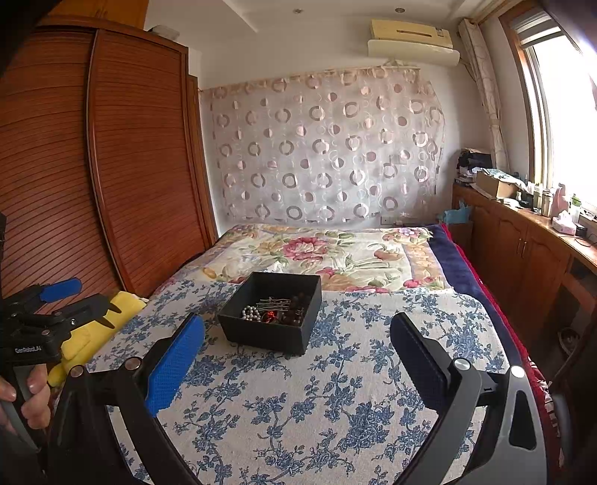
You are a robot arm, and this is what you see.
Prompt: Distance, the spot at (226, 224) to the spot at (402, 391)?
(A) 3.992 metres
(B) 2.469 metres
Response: (B) 2.469 metres

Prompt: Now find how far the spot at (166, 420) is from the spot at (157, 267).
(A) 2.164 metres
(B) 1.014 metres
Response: (B) 1.014 metres

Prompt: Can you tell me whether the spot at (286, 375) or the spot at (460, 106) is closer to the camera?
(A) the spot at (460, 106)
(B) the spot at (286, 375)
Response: (B) the spot at (286, 375)

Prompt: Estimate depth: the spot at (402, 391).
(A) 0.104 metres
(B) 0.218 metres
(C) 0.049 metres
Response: (B) 0.218 metres

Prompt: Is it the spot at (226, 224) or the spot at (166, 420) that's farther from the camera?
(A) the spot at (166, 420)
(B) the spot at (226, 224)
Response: (B) the spot at (226, 224)

